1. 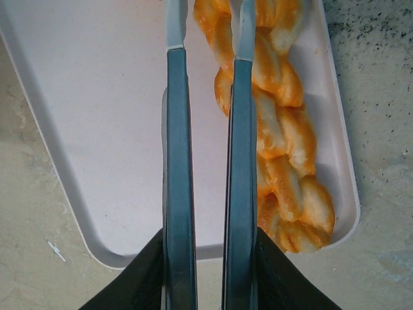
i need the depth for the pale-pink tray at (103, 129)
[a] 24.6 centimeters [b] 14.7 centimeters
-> a
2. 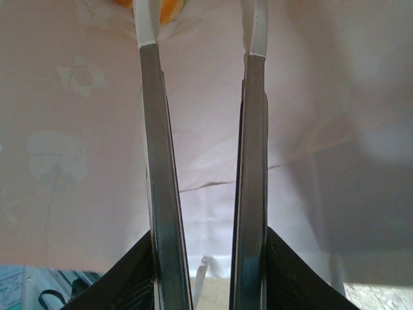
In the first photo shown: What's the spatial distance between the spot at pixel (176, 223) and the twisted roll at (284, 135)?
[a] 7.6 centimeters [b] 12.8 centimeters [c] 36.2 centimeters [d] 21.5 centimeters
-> b
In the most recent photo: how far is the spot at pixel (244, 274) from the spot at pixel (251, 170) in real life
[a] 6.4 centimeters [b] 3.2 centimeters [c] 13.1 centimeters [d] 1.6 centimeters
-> b
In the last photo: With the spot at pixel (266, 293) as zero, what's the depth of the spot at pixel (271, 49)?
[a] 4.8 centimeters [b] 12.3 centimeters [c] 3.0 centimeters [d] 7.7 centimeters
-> b
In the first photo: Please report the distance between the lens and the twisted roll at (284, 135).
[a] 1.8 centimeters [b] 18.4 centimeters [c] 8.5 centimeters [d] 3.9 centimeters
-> b
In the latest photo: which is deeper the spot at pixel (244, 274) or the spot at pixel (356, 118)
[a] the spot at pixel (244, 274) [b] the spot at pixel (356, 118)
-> b
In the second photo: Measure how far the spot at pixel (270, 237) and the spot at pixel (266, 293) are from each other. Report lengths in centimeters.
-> 1.6 centimeters
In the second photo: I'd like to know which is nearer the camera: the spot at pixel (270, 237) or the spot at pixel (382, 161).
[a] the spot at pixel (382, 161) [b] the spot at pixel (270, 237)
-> b
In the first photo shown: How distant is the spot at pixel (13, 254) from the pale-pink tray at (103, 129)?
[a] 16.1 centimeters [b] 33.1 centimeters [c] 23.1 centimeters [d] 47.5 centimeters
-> c
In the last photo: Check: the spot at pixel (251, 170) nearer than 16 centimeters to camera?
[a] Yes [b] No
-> a
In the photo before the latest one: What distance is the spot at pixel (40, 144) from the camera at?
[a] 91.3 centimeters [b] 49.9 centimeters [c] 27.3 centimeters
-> c
